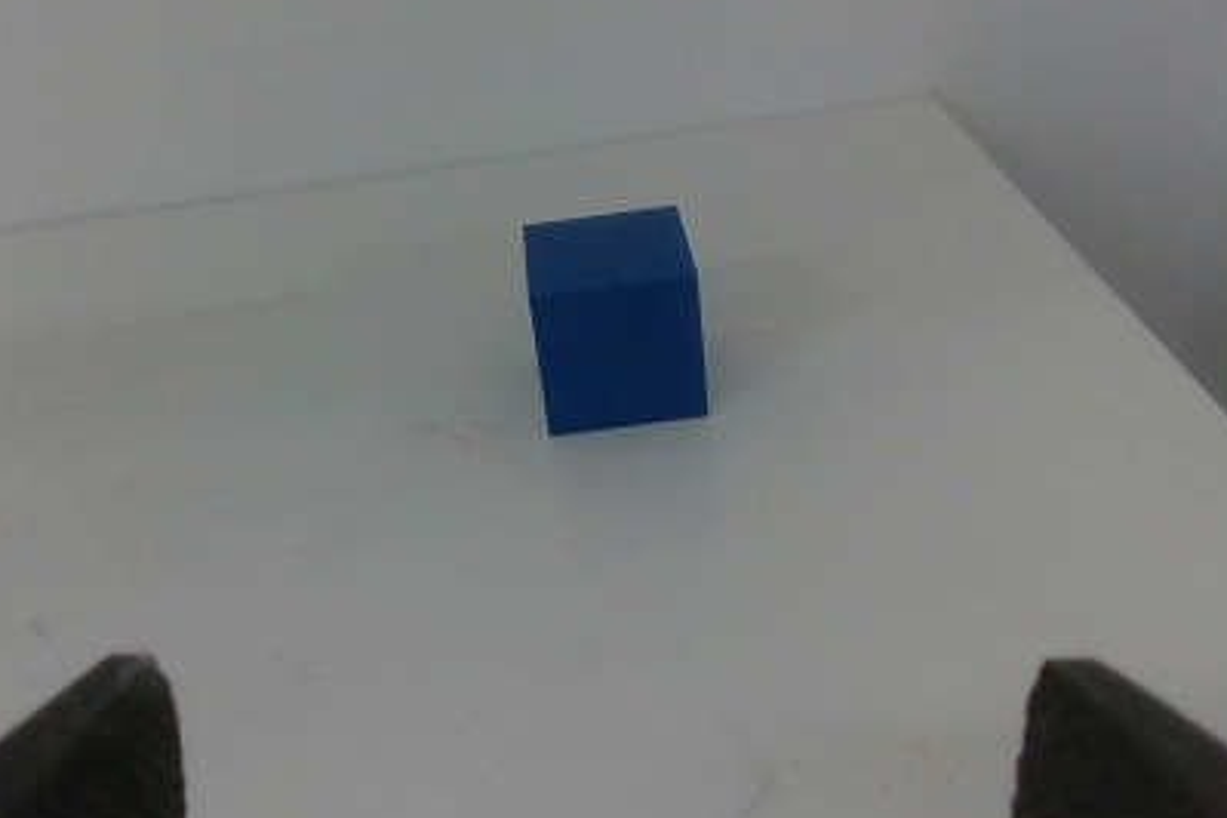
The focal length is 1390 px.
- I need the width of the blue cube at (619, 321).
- 1.9 inches
